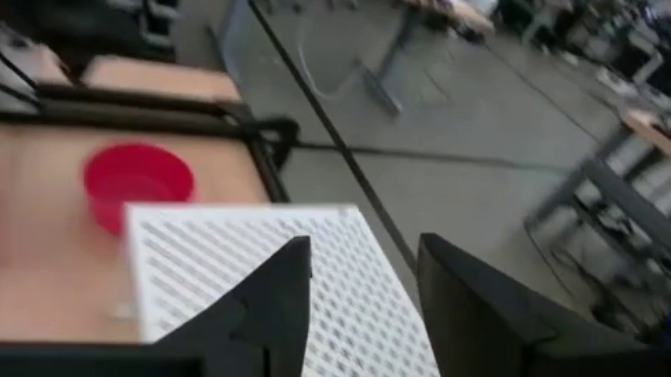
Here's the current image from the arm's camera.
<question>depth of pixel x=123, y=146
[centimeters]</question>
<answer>50.1 cm</answer>
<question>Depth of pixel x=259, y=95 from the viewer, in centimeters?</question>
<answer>246.4 cm</answer>
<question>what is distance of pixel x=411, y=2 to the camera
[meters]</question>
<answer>2.471 m</answer>
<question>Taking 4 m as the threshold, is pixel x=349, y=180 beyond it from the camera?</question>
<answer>no</answer>
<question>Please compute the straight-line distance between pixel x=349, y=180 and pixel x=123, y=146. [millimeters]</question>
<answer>1770 mm</answer>
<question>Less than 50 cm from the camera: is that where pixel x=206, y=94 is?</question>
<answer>no</answer>
